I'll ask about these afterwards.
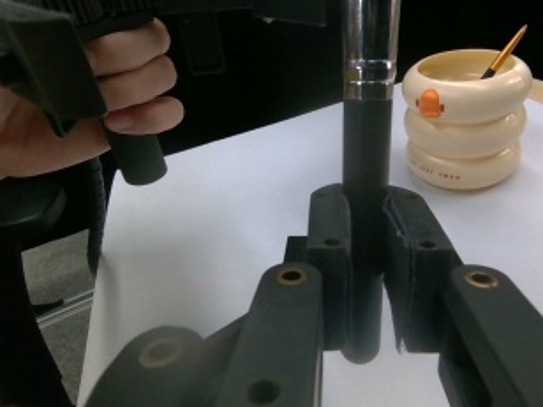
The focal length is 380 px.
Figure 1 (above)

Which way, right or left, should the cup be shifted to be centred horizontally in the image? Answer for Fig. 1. left
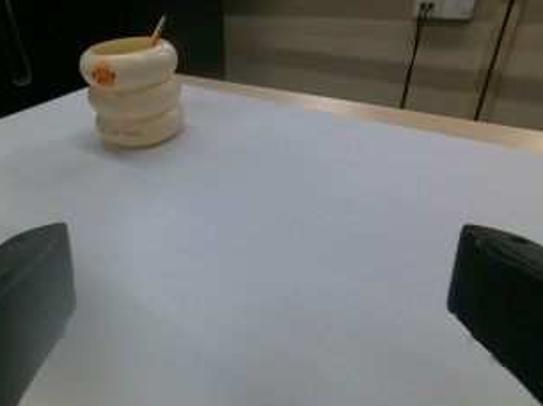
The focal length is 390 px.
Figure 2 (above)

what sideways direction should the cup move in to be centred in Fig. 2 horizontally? right
